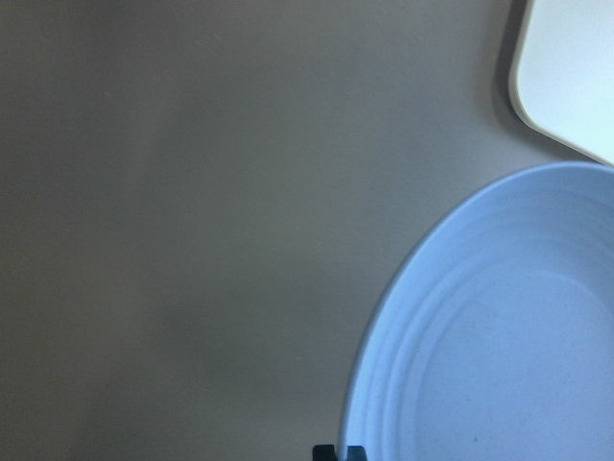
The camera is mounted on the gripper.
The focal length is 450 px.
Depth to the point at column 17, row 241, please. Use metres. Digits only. 0.217
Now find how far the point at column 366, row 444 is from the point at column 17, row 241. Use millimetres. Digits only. 187
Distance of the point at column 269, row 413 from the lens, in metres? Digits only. 0.266
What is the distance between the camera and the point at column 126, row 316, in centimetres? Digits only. 23.5
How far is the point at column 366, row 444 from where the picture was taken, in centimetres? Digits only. 17.3
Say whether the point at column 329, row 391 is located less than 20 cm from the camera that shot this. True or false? false
